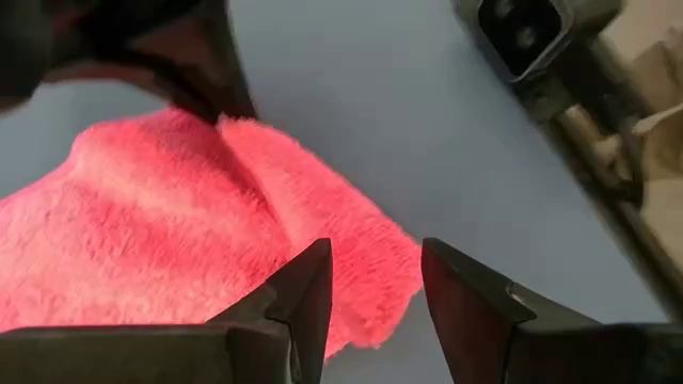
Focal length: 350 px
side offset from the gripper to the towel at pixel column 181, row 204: 0.09 metres left
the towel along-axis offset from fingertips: 0.05 metres
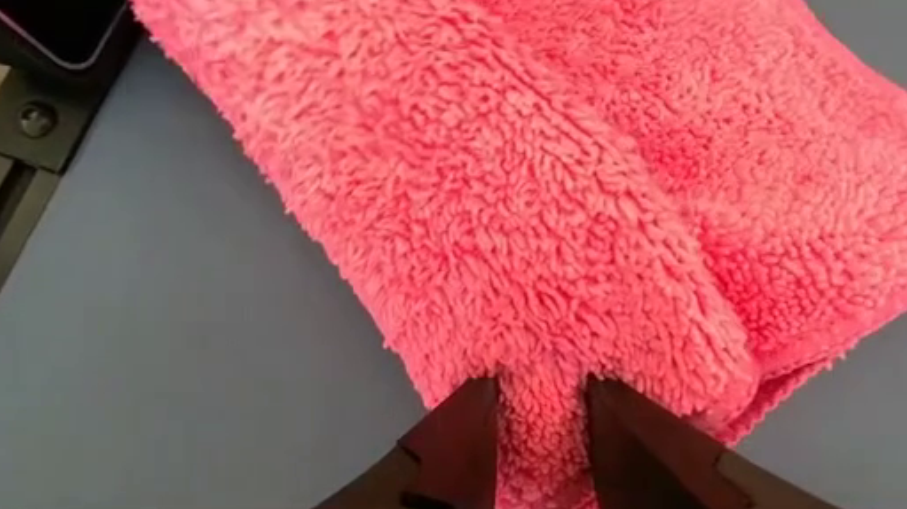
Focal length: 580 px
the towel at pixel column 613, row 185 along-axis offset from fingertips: 0.01 metres
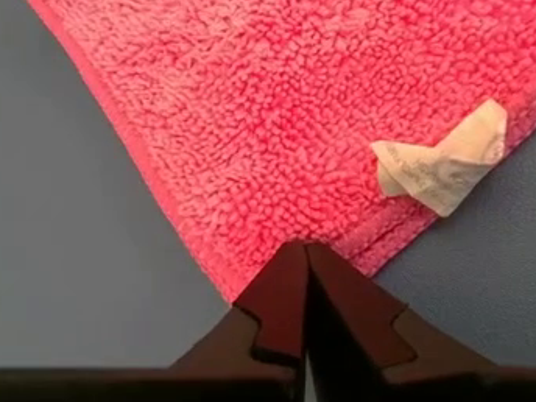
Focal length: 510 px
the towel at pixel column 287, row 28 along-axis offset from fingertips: 0.03 metres
